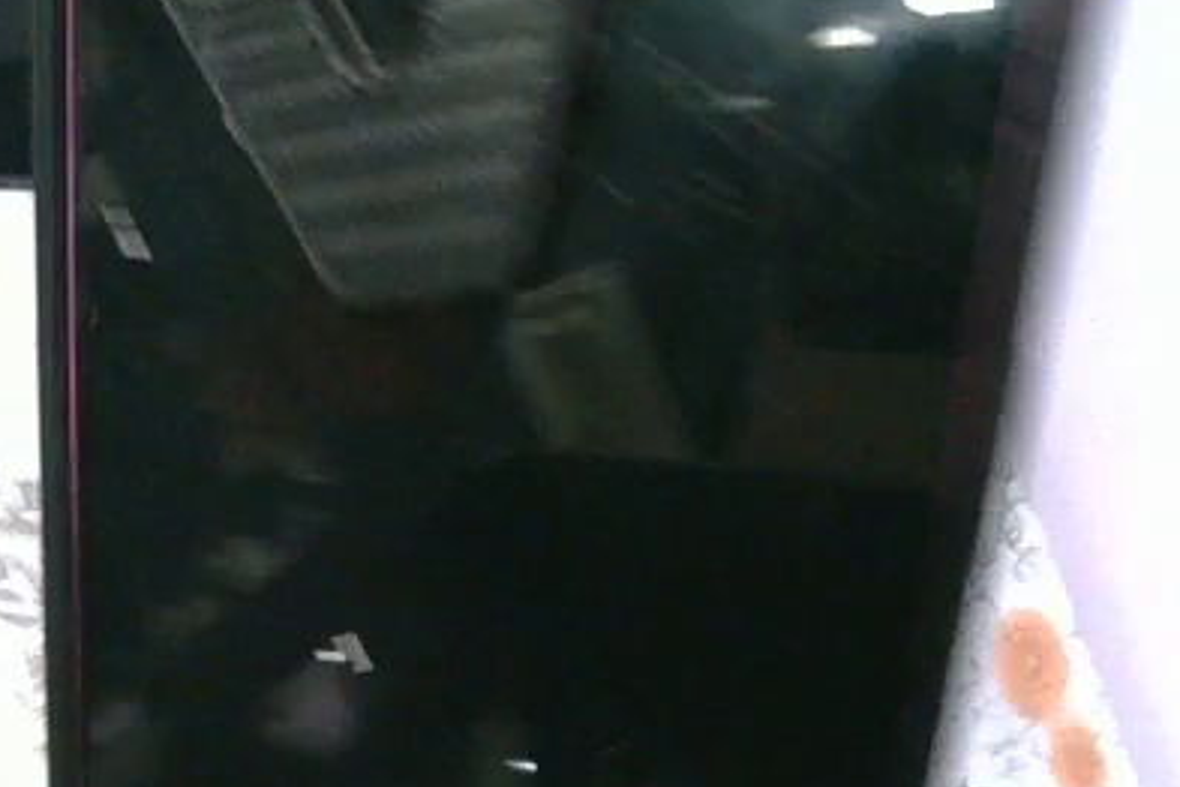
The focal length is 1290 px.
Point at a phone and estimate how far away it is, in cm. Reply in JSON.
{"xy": [547, 121], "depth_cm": 8.3}
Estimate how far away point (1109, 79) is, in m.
0.41
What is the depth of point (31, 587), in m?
0.31
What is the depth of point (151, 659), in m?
0.11
